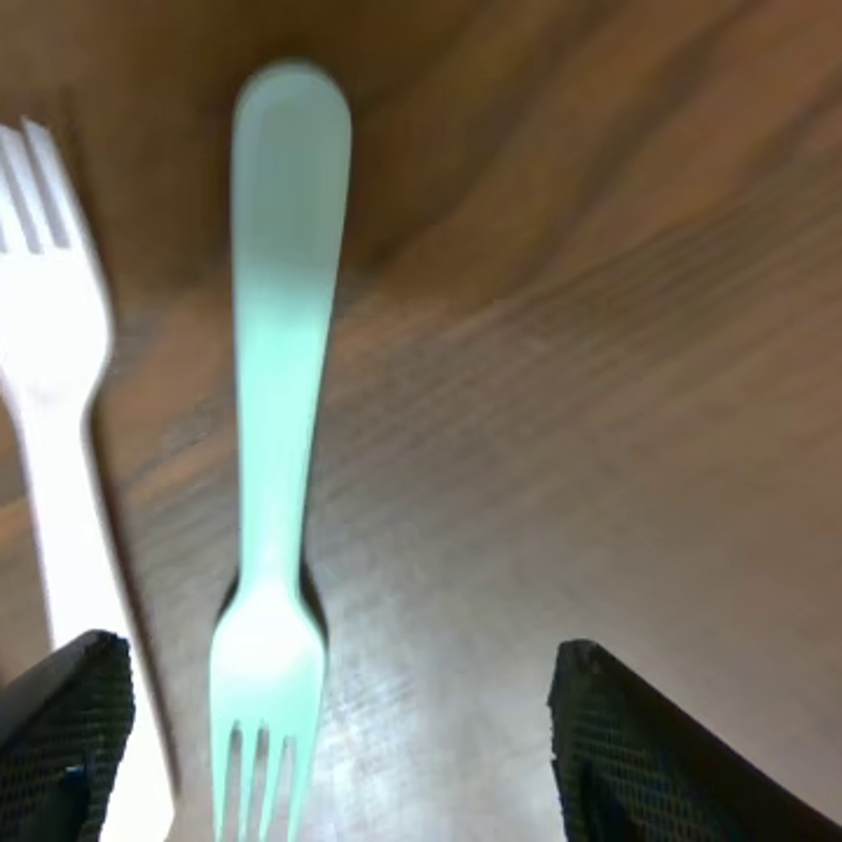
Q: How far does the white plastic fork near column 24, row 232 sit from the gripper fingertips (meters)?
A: 0.112
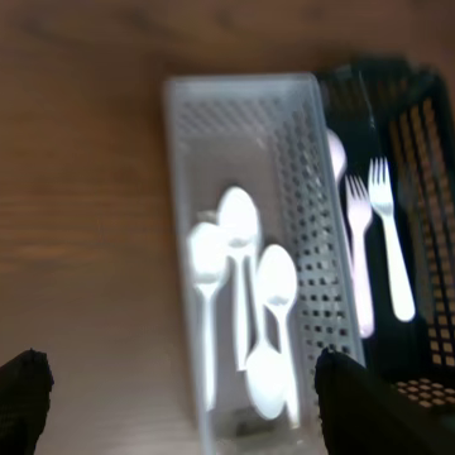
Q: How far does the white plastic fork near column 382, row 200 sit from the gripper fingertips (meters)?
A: 0.382
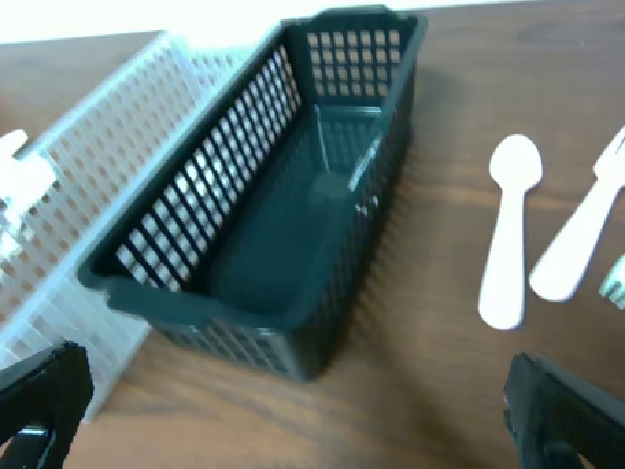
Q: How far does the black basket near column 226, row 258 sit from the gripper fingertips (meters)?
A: 0.232
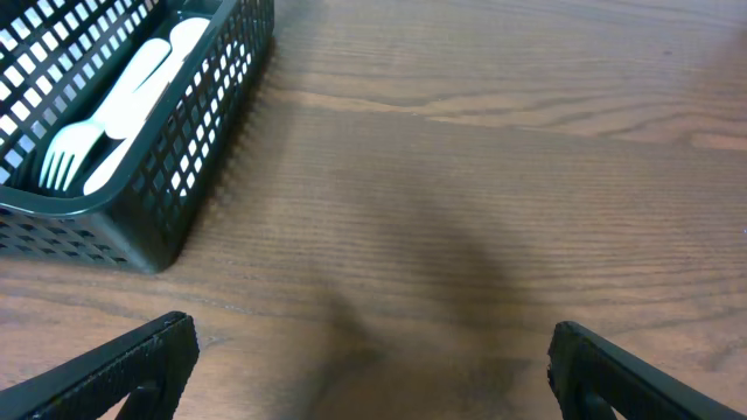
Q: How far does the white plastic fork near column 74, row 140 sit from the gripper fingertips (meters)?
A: 0.256
